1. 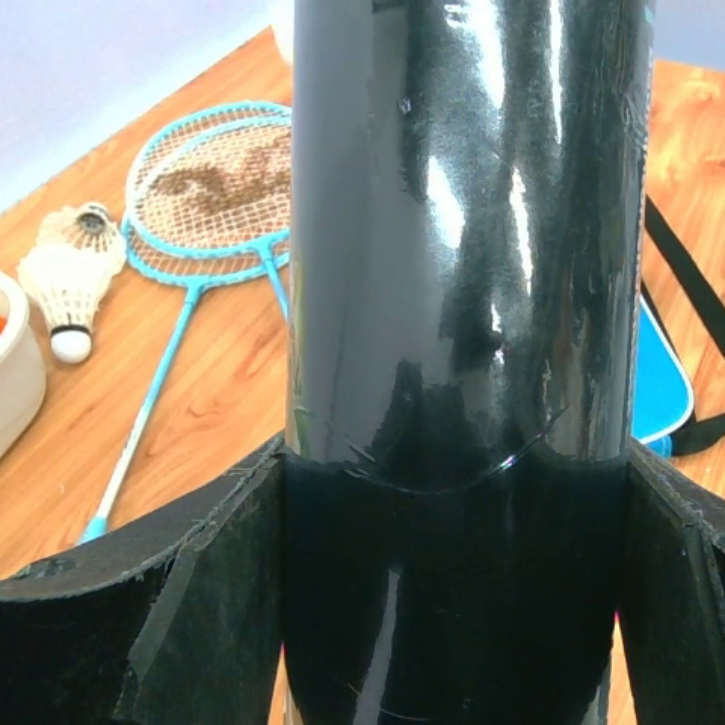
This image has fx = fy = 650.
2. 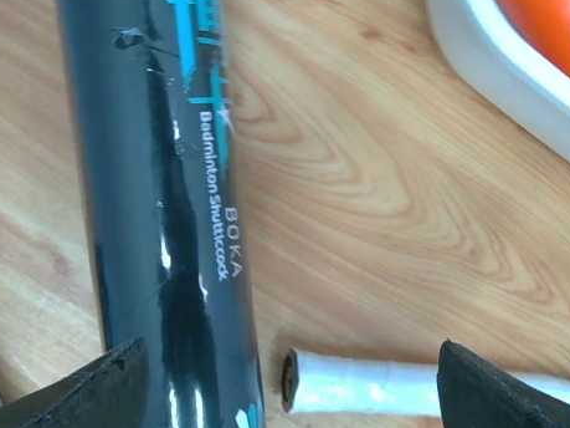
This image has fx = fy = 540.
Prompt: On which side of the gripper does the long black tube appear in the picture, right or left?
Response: Left

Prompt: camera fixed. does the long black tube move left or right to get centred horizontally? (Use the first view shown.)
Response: Left

